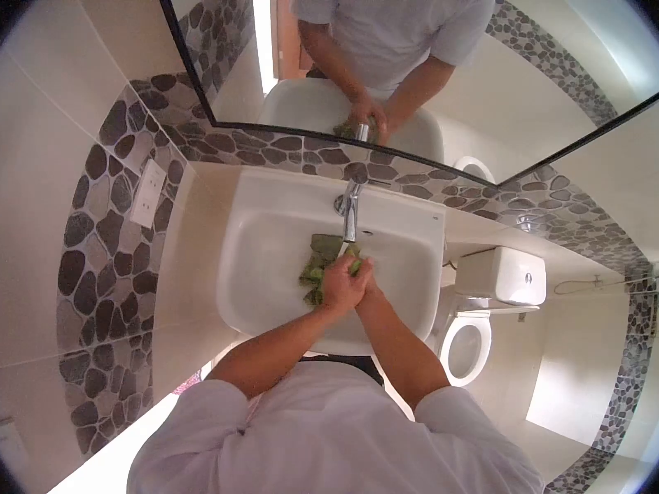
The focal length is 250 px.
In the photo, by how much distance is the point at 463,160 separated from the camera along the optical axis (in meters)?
1.22

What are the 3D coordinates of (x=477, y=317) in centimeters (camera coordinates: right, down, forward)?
(74.0, 34.6, 106.9)

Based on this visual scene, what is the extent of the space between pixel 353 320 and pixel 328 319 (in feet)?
0.15

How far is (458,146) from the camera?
171.7cm

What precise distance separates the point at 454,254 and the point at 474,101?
46.06 inches

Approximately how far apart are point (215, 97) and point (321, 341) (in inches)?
25.70

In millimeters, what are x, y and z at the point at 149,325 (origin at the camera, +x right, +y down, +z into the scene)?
(-382, 165, 418)

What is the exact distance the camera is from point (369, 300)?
486 millimetres

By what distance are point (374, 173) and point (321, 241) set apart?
0.21 meters

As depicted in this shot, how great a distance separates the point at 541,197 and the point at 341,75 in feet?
1.86

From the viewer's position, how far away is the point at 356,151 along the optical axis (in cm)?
42.5

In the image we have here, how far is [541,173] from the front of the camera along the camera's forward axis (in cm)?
32.5

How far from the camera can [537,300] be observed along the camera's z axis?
786mm

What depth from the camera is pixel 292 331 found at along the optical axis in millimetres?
438

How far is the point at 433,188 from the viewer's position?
503mm

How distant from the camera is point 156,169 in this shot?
38.6cm

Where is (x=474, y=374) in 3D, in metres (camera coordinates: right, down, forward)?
(0.753, 0.657, 1.028)
